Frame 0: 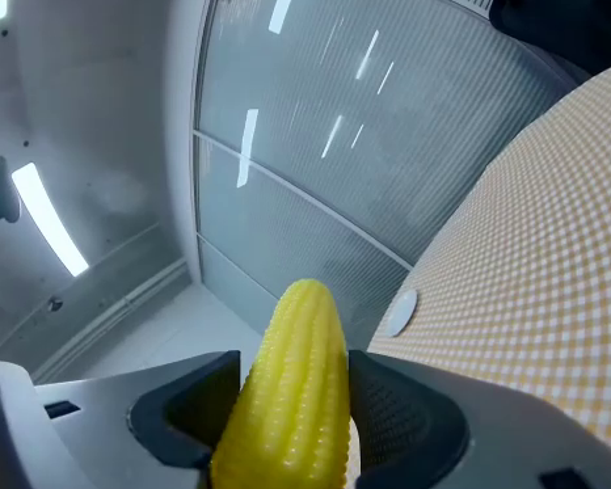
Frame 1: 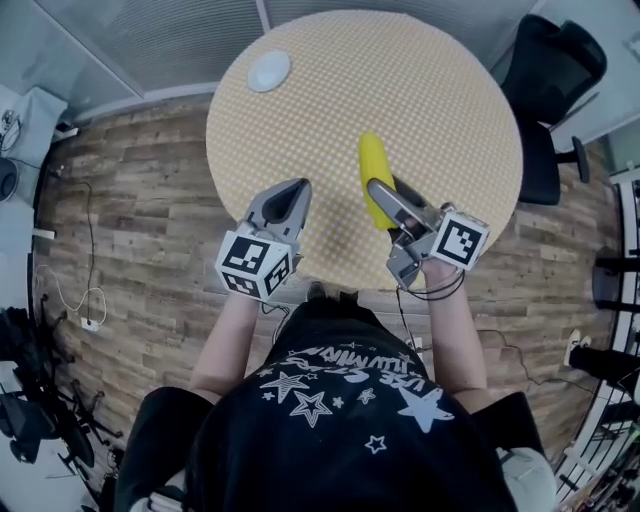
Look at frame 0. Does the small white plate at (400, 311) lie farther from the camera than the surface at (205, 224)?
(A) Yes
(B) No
(B)

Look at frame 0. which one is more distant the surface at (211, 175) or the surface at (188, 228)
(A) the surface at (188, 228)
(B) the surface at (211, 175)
(A)

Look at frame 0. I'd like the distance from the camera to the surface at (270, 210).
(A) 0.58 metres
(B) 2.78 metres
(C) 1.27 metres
(C)

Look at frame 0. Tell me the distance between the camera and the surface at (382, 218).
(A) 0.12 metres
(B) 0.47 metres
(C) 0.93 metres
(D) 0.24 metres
(C)

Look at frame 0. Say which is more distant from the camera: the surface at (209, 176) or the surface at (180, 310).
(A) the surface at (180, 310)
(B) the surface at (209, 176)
(A)

